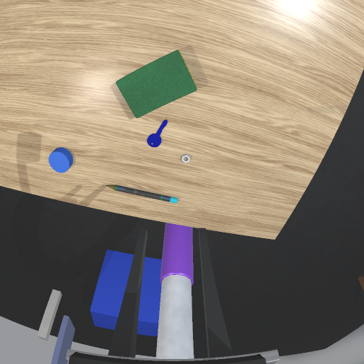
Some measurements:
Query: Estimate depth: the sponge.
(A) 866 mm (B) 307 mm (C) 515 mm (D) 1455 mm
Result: (B) 307 mm
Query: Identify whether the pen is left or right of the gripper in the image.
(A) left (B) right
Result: (A) left
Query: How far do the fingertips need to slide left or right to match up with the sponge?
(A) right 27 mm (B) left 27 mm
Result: (B) left 27 mm
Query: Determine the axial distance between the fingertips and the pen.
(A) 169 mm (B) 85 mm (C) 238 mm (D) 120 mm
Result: (C) 238 mm
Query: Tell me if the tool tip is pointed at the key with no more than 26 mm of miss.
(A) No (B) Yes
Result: (A) No
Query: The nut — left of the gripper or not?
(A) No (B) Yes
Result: (A) No
